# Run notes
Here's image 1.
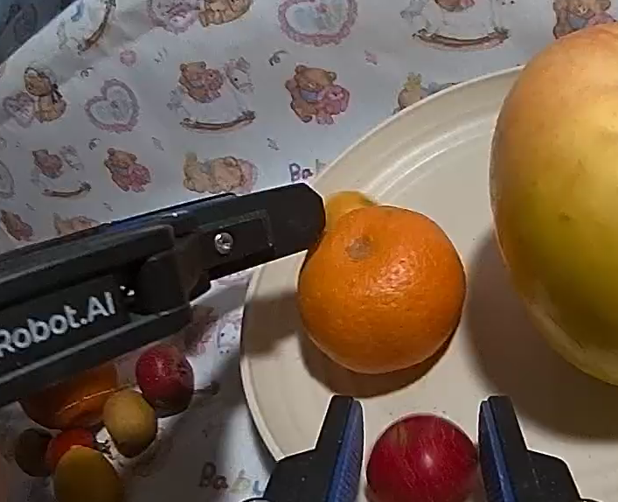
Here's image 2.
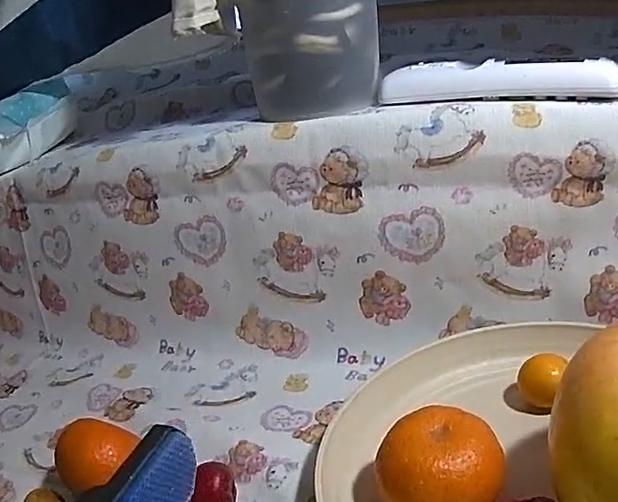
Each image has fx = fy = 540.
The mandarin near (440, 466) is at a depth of 18 cm.
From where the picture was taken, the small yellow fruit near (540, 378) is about 23 cm away.
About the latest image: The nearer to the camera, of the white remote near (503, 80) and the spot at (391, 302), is the white remote near (503, 80).
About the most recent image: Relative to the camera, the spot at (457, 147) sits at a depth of 27 cm.
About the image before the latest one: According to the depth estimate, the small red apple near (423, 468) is 11 cm from the camera.
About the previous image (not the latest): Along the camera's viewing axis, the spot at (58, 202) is 35 cm out.
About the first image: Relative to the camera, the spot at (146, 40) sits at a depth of 26 cm.
